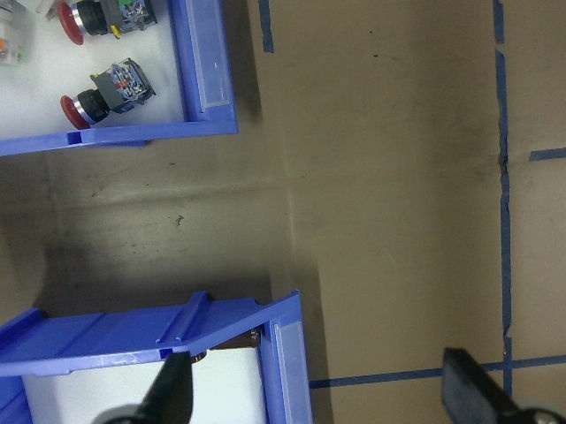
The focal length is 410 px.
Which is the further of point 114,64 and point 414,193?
point 414,193

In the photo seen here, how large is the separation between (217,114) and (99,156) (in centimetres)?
16.2

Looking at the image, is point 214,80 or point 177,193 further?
point 177,193

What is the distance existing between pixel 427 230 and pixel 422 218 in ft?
0.047

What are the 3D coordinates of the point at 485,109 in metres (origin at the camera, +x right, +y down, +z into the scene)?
(0.208, -0.106, 0.428)

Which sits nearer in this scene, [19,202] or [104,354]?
[104,354]

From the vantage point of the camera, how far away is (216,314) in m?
0.403

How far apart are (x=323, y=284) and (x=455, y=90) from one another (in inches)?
9.84

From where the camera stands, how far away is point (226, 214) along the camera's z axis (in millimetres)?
444

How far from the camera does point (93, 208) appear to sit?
0.443 m

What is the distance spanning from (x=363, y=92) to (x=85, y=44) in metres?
0.284

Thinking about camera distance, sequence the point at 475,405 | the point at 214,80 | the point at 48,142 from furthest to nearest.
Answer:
the point at 214,80
the point at 48,142
the point at 475,405

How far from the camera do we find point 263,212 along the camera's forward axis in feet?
1.456

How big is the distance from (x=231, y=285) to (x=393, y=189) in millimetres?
207

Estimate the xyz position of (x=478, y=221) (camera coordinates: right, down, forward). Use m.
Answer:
(0.209, 0.011, 0.445)

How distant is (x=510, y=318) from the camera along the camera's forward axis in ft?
1.517

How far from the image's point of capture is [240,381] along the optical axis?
17.45 inches

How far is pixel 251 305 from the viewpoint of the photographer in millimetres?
443

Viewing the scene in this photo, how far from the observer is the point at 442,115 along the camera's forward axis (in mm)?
428

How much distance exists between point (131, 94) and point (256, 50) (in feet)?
0.431

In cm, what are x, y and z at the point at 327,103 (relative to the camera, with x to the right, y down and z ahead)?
(4.3, -11.2, 42.7)

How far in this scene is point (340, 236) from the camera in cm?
44.8

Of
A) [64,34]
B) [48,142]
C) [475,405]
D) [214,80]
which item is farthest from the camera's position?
[64,34]
